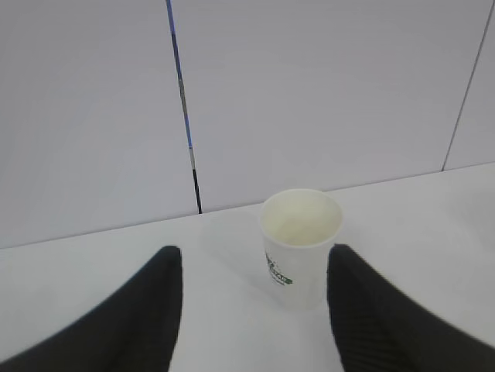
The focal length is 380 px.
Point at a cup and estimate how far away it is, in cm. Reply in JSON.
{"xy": [302, 248], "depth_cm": 34.8}
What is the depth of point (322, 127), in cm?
53.0
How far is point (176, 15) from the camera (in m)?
0.41
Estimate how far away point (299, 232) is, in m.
0.44
